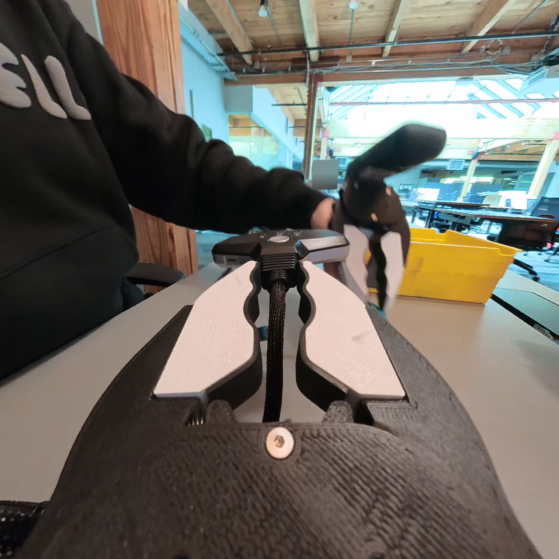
The photo places the yellow bin @ (454, 266) at a depth of 0.396 metres.
The segment joining the yellow bin @ (454, 266) and the switch @ (281, 243) has a length of 0.379 metres.
Relative to the camera, the black plug @ (279, 261) sits at a depth of 0.135 metres.
